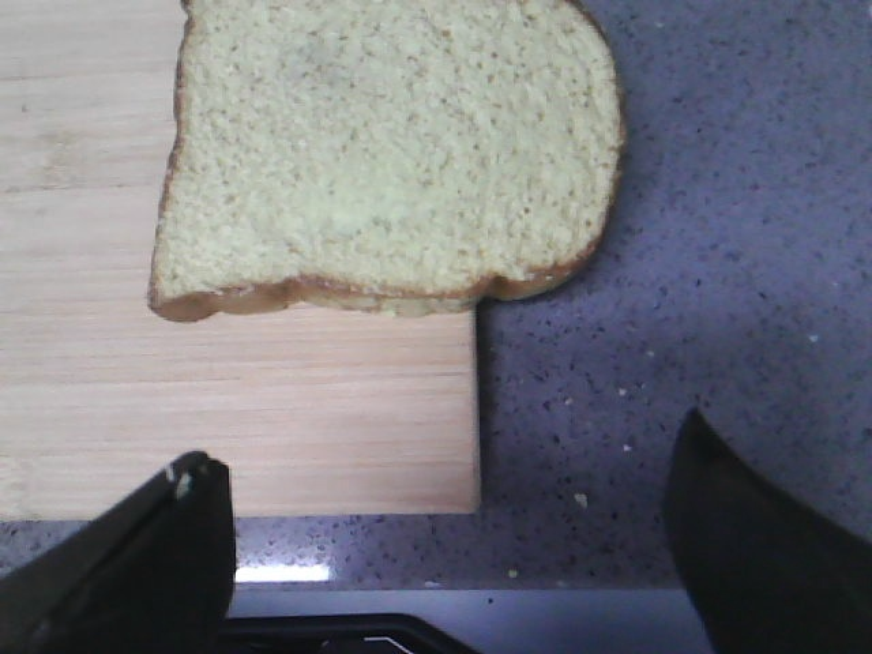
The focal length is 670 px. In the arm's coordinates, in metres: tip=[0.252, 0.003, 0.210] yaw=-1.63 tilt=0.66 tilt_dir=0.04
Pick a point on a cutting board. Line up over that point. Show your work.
Cutting board: pixel (334, 412)
Spot straight below the gripper: (470, 504)
Gap right in the picture ≈ -0.041 m
Gap up in the picture ≈ 0.028 m
Picture right, in the arm's axes = (cos(yaw), sin(yaw)) = (cos(-1.63), sin(-1.63)) = (-0.059, -0.998)
Picture up, in the arm's axes = (-sin(yaw), cos(yaw)) = (0.998, -0.059)
Move = gap right * picture right + gap up * picture up = -0.041 * (-0.059, -0.998) + 0.028 * (0.998, -0.059) = (0.030, 0.039) m
Goal = tip + move = (0.252, 0.003) + (0.030, 0.039) = (0.282, 0.042) m
Distance to move = sqrt(0.030^2 + 0.039^2) = 0.049 m
Lined up to begin with (within 0.02 m)? 0.049 >= 0.02, so no
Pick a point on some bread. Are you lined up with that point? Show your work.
Bread: pixel (406, 157)
Spot straight below the gripper: (470, 504)
Gap right in the picture ≈ -0.014 m
Gap up in the picture ≈ 0.101 m
Picture right, in the arm's axes = (cos(yaw), sin(yaw)) = (cos(-1.63), sin(-1.63)) = (-0.059, -0.998)
Picture up, in the arm's axes = (-sin(yaw), cos(yaw)) = (0.998, -0.059)
Move = gap right * picture right + gap up * picture up = -0.014 * (-0.059, -0.998) + 0.101 * (0.998, -0.059) = (0.102, 0.008) m
Goal = tip + move = (0.252, 0.003) + (0.102, 0.008) = (0.354, 0.011) m
Distance to move = sqrt(0.102^2 + 0.008^2) = 0.102 m
Lined up (within 0.02 m)? 0.102 >= 0.02, so no
